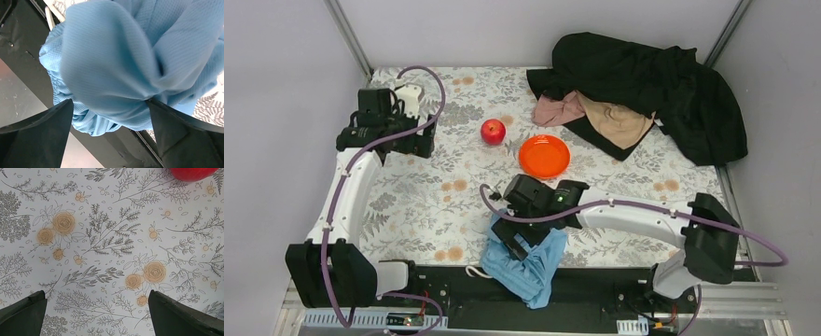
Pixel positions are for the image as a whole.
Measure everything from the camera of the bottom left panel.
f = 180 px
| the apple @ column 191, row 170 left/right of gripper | right |
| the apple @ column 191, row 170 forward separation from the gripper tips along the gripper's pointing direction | 0.180 metres |
